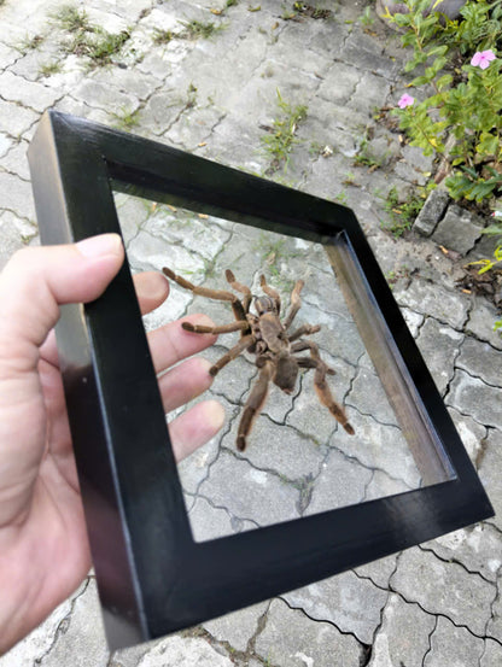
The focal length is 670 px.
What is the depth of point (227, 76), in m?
0.429
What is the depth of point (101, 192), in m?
0.191
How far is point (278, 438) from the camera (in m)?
0.301
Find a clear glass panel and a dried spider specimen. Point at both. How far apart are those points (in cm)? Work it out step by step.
Clear glass panel: pixel (297, 419), depth: about 30.1 cm
Dried spider specimen: pixel (268, 345), depth: about 25.4 cm
Gap across the image: about 3.7 cm
Depth gap = 30.1 - 25.4 = 4.7 cm
Straight-line distance = sqrt(gap across the image^2 + depth gap^2) = sqrt(3.7^2 + 4.7^2) = 6.0 cm
